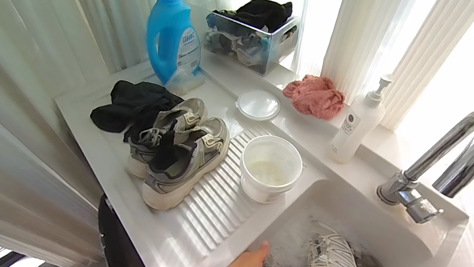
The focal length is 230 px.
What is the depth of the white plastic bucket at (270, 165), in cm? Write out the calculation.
Opposite edges: (270, 135), (270, 202)
Actual size across the line of sight ≈ 14.3 cm
Apparent size = 202 - 135 = 67 px
Distance from the camera = focal length * actual size / apparent size = 230 * 14.3 / 67 = 49.1 cm
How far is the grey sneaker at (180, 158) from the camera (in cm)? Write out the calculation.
Opposite edges: (143, 200), (223, 121)
Actual size across the line of sight ≈ 25.0 cm
Apparent size = sqrt((223 - 143)^2 + (200 - 121)^2) = 112 px
Distance from the camera = focal length * actual size / apparent size = 230 * 25.0 / 112 = 51.3 cm
